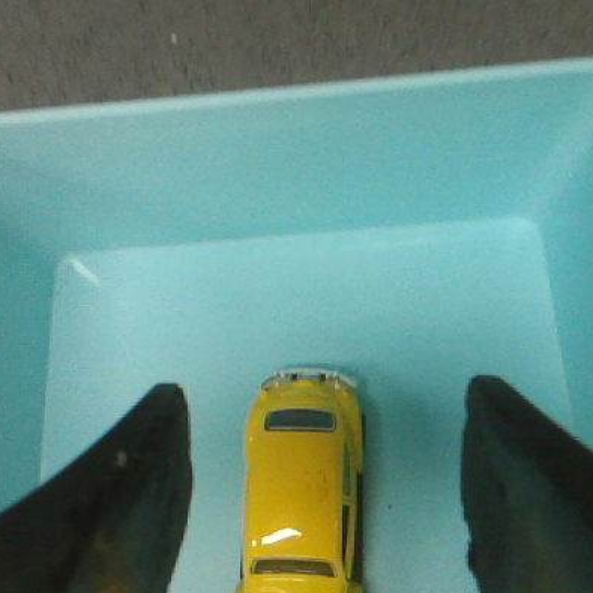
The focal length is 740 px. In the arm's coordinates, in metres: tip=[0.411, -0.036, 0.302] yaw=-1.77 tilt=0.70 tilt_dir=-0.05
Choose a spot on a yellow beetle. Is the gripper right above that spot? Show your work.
Yellow beetle: at (299, 521)
Where the gripper would land: (356, 493)
Error right in the picture ≈ -0.018 m
Error up in the picture ≈ -0.010 m
Picture right, in the arm's axes = (cos(yaw), sin(yaw)) = (cos(-1.77), sin(-1.77)) = (-0.198, -0.980)
Picture up, in the arm's axes = (-sin(yaw), cos(yaw)) = (0.980, -0.198)
Move = error right × picture right + error up × picture up = -0.018 × (-0.198, -0.980) + (-0.010) × (0.980, -0.198) = (-0.006, 0.020) m
New position = tip + move = (0.411, -0.036) + (-0.006, 0.020) = (0.405, -0.016) m
Distance to move = √((-0.006)² + 0.020²) = 0.021 m
Lined up (within 0.02 m)? 0.021 ≥ 0.02, so no
